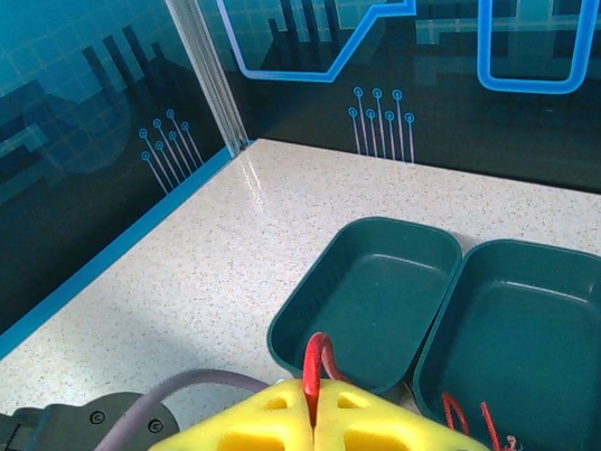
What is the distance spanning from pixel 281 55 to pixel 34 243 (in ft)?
1.757

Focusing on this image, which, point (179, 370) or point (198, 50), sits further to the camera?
point (198, 50)

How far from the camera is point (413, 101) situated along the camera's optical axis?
2.296ft

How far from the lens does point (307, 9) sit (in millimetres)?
711

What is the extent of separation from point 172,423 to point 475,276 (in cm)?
40.8

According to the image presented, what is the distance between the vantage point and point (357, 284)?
587 mm

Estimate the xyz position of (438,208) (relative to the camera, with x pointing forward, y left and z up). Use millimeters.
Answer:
(667, -210, 25)

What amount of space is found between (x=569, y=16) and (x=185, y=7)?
2.118 feet

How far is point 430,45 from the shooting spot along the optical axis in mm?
628

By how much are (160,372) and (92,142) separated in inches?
17.07

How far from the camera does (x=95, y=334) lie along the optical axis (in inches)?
25.60

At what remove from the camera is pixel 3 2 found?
63.4cm

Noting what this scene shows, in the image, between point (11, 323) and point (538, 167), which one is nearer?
point (538, 167)

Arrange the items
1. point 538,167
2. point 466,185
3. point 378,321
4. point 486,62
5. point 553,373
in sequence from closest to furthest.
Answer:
1. point 553,373
2. point 378,321
3. point 486,62
4. point 538,167
5. point 466,185

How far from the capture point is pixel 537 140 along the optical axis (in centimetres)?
61.8

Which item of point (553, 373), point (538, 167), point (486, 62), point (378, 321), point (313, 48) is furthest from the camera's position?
point (313, 48)

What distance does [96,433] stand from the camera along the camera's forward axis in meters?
0.201

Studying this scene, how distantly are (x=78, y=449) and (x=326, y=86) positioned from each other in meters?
0.703

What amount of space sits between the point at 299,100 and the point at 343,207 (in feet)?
0.821

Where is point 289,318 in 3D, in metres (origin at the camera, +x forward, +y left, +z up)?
(0.516, 0.013, -0.110)

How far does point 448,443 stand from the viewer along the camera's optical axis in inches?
2.49

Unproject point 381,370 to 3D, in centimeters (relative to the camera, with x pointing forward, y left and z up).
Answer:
(48.5, -9.1, -16.4)

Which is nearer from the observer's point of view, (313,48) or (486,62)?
(486,62)
